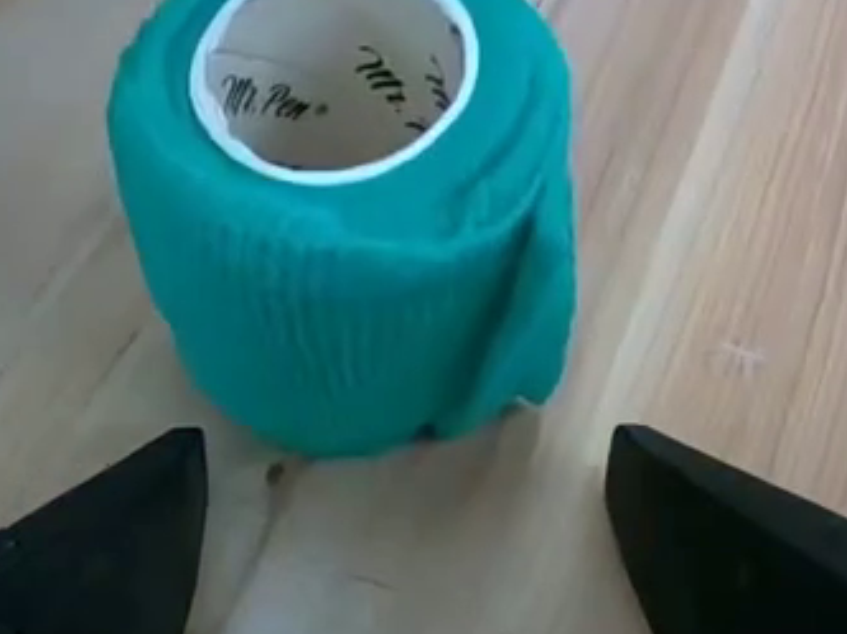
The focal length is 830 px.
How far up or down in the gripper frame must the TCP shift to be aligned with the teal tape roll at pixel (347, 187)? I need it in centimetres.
4.2cm up
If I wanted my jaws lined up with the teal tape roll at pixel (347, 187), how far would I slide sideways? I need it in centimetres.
0.9cm to the left
